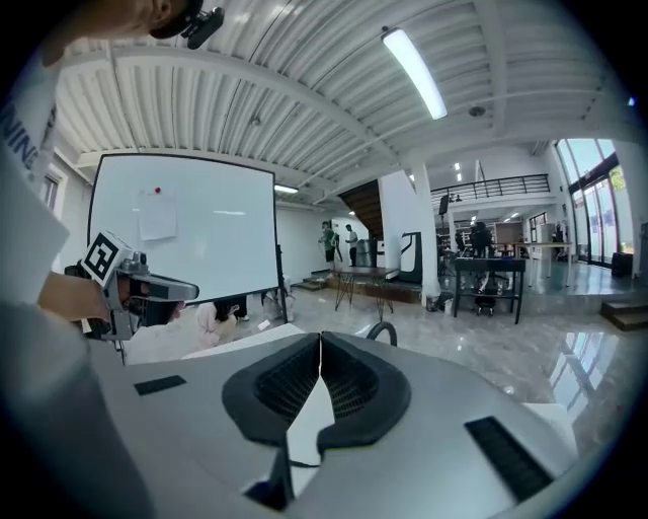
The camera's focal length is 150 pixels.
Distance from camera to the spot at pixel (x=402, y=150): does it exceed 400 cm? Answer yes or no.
No
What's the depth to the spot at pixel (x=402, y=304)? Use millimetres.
2687 mm
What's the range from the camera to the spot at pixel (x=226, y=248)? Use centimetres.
87.4 cm
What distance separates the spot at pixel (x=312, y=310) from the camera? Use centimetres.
284.9 cm
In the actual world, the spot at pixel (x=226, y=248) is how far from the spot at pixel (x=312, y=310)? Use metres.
2.285 m
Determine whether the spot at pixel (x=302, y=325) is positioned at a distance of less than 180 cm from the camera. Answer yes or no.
No
